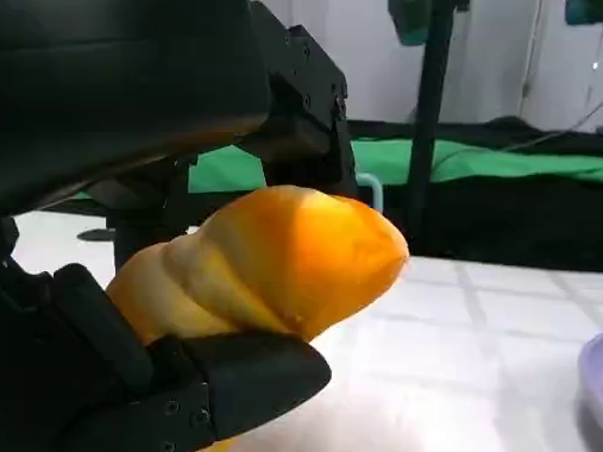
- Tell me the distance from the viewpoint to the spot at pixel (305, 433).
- It's about 0.203 m away.
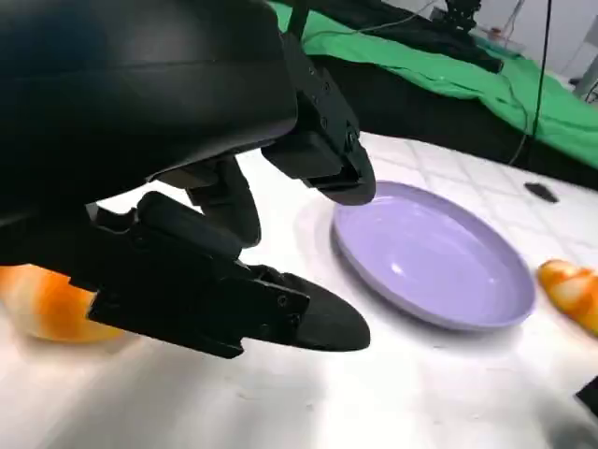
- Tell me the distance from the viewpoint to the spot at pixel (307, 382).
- It's about 0.227 m away.
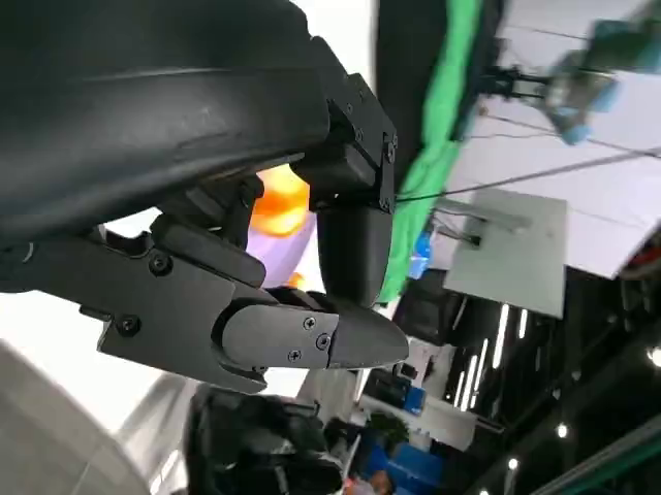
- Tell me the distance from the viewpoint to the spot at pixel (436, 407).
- It's about 5.383 m away.
